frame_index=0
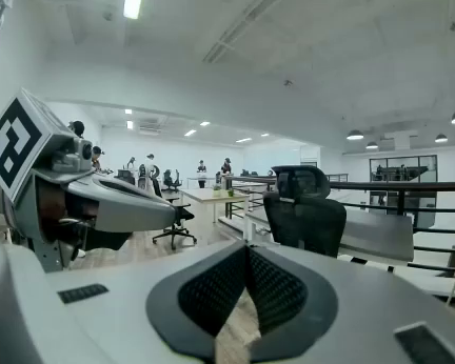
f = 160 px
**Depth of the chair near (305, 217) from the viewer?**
Its depth is about 0.70 m.

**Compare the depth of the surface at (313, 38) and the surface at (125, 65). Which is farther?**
The surface at (125, 65), I'd say.

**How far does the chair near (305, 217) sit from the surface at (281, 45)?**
It comes to 3.02 m.

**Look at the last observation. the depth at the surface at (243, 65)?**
About 2.78 m.

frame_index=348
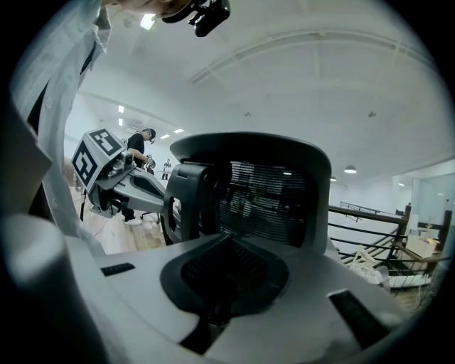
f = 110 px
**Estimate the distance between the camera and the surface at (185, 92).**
That's 2.02 m.

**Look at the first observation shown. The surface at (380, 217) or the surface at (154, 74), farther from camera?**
The surface at (154, 74) is more distant.

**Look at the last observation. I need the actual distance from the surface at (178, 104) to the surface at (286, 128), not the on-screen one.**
About 3.42 m, straight-line.

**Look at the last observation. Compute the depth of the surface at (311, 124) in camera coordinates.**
The surface at (311, 124) sits about 2.64 m away.

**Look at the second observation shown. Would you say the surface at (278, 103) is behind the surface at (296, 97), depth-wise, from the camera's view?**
Yes

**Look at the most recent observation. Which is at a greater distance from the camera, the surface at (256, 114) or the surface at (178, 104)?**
I think the surface at (256, 114).

